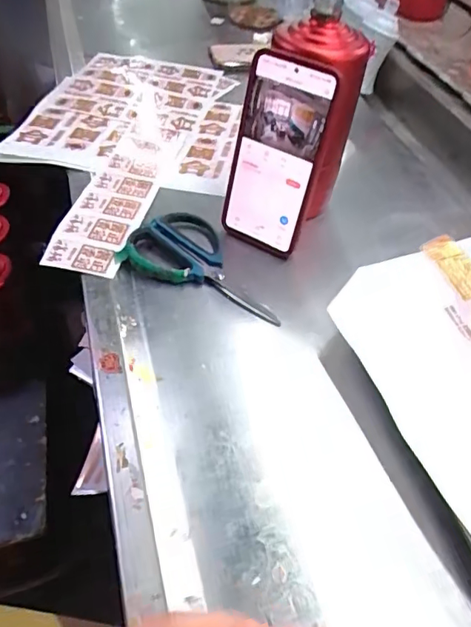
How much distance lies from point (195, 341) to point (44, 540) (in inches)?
17.89

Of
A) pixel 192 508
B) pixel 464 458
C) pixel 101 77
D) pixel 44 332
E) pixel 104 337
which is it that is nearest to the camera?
pixel 192 508

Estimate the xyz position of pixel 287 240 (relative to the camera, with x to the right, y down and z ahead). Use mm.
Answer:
(50, -70, 495)

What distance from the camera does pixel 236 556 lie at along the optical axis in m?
0.319

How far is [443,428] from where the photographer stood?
387mm

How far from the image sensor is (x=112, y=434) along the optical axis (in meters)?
0.363

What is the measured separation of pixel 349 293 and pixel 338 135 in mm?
150

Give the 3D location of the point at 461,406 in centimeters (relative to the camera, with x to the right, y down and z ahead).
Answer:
(17.1, 7.0, 39.4)

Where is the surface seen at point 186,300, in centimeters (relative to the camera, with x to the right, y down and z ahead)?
(-4.3, -1.1, 45.8)

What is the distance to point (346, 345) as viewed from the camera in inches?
16.20

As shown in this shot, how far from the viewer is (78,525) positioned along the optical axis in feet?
2.340

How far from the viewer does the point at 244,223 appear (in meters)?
0.506

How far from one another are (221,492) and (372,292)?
202mm

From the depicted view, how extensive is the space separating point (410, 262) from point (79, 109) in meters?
0.462

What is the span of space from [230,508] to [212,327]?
0.154m

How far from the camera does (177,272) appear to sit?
1.522 feet

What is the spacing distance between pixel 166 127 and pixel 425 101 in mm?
362

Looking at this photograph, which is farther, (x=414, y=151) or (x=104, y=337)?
(x=414, y=151)

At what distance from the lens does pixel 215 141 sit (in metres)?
0.648

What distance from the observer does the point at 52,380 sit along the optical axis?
0.849m

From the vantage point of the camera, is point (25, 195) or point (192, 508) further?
point (25, 195)

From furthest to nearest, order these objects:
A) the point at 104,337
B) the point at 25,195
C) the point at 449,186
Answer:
1. the point at 25,195
2. the point at 449,186
3. the point at 104,337

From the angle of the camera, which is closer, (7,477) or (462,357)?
(462,357)
